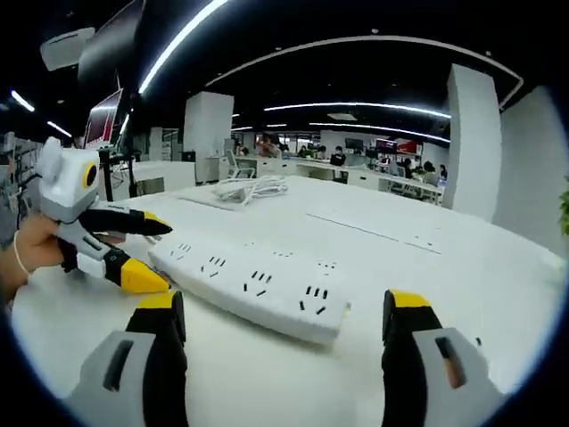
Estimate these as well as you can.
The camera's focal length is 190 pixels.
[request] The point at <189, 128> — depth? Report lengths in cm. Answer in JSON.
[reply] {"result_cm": 405.3}
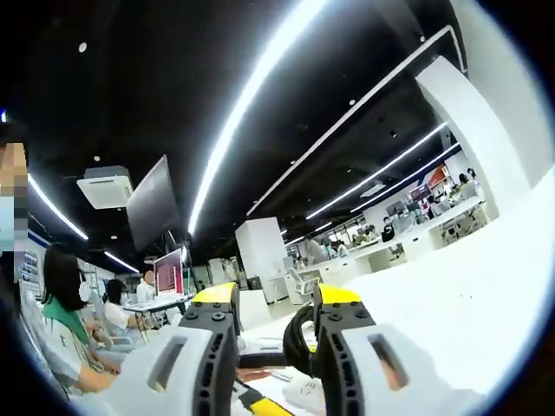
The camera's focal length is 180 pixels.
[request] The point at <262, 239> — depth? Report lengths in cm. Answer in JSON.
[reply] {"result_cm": 497.8}
